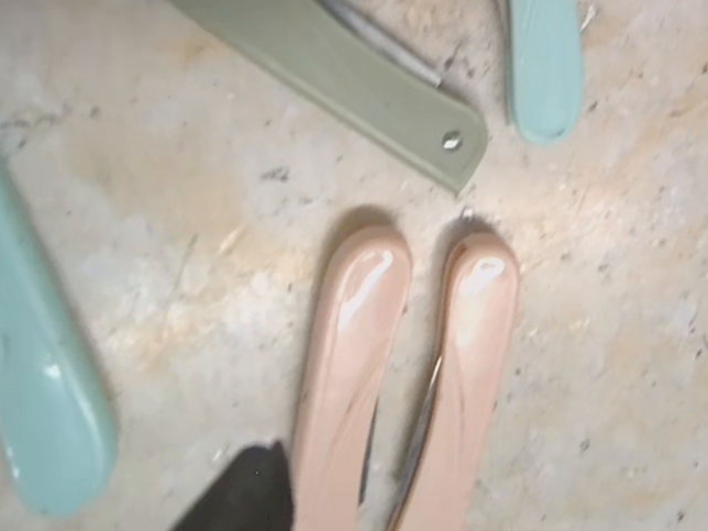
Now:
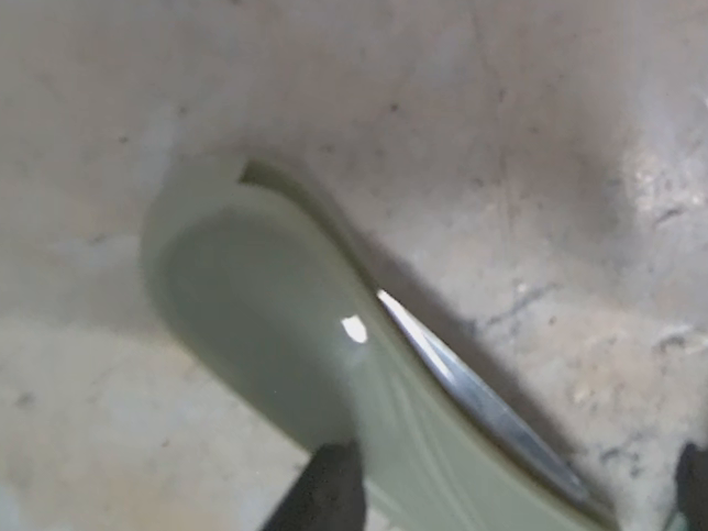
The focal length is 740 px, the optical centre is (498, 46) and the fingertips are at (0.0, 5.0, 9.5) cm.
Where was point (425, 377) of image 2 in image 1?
[313, 7]
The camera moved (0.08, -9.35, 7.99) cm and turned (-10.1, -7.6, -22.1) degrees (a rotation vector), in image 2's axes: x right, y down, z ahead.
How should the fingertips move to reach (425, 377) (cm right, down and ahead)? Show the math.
Same point in image 1: (313, 7)
Lens distortion: small
Corrected for the turn = (313, 7) rotated by (10.1, 7.6, 22.1) degrees = (462, -171)
Shift in y = -171 - 377 = -548 px
Pixels from centre = -171 - 46 = -217 px
Depth = (focal length * move down - pixels from centre * move ahead) / shift = (740 * (-9.35) - (-217) * 7.99) / (-548) = (-6919 - (-1733.83)) / (-548) = -5185.17 / (-548) = 9.5 cm
Right of the camera ~ -0.9 cm
Down from the camera ~ 4.0 cm
From the fingertips = (right, down, depth) - fingertips = (-0.9, 4.0, 9.5) - (0.0, 5.0, 9.5) = (-0.9, -1.0, 0.0) cm
Is that point where the fingertips would close? yes
